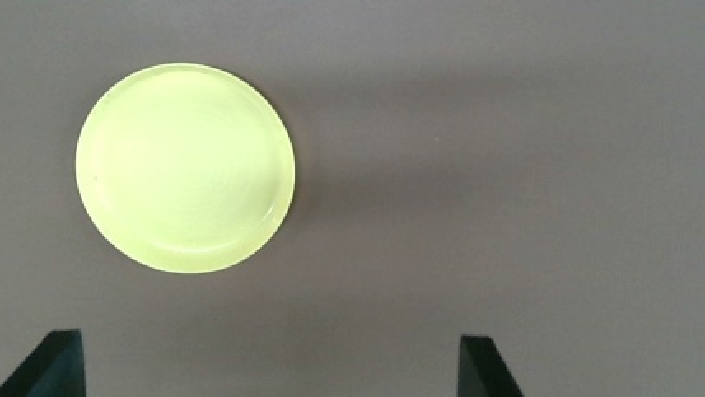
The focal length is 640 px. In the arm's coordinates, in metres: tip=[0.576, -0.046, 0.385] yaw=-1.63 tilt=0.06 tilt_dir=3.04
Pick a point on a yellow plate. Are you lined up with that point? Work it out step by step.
Yellow plate: at (185, 150)
Where the gripper would land: (302, 107)
Gap right in the image ≈ -0.101 m
Gap up in the image ≈ -0.036 m
Image right, in the arm's axes = (cos(yaw), sin(yaw)) = (cos(-1.63), sin(-1.63)) = (-0.059, -0.998)
Image up, in the arm's axes = (-sin(yaw), cos(yaw)) = (0.998, -0.059)
Move = gap right × image right + gap up × image up = -0.101 × (-0.059, -0.998) + (-0.036) × (0.998, -0.059) = (-0.030, 0.103) m
Goal = tip + move = (0.576, -0.046) + (-0.030, 0.103) = (0.546, 0.057) m
Length of the move = √((-0.030)² + 0.103²) = 0.107 m
Lined up (within 0.02 m)? 0.107 ≥ 0.02, so no
